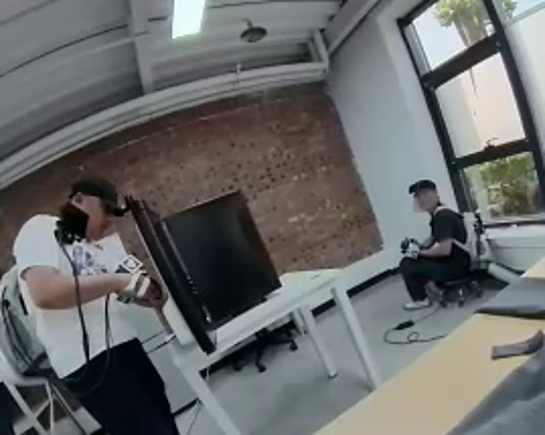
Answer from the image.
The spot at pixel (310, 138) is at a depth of 11 feet.
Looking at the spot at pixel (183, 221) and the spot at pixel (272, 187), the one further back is the spot at pixel (272, 187).
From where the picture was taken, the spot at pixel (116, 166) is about 10 feet away.
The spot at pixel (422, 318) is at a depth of 7 feet.
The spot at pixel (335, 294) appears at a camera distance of 4 feet.
